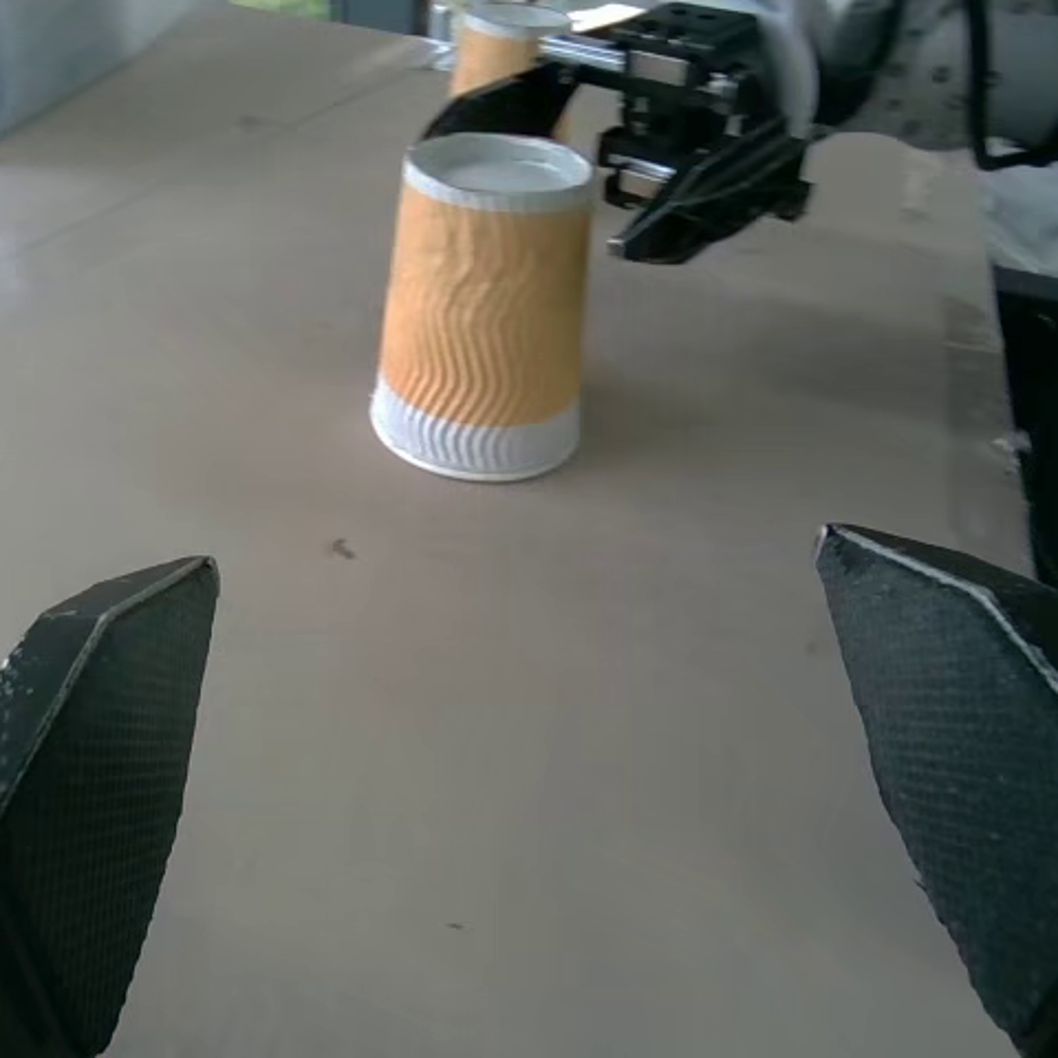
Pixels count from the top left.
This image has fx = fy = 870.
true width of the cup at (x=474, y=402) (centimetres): 5.9
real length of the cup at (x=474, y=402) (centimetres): 10.2
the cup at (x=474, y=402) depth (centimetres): 26.1
